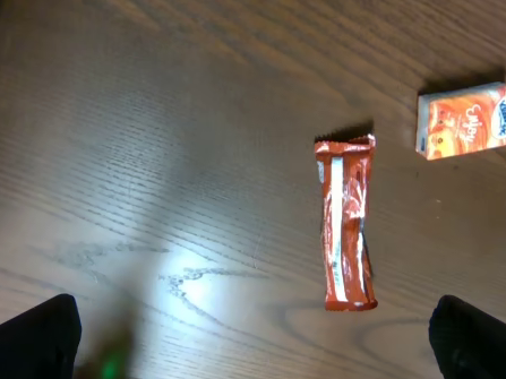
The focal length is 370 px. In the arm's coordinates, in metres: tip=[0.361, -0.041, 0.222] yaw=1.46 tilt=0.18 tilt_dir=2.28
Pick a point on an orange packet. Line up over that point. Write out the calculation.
Orange packet: at (463, 117)
Where the gripper would land: (219, 139)
Offset right in the picture ~ 0.197 m
Offset up in the picture ~ 0.023 m
Picture right, in the arm's axes = (cos(yaw), sin(yaw)) = (cos(1.46), sin(1.46)) = (0.111, 0.994)
Picture up, in the arm's axes = (-sin(yaw), cos(yaw)) = (-0.994, 0.111)
Move = offset right * picture right + offset up * picture up = 0.197 * (0.111, 0.994) + 0.023 * (-0.994, 0.111) = (-0.001, 0.198) m
New position = tip + move = (0.361, -0.041) + (-0.001, 0.198) = (0.360, 0.157) m
Length of the move = sqrt((-0.001)**2 + 0.198**2) = 0.198 m
Lined up before the move (within 0.02 m)? 0.198 >= 0.02, so no
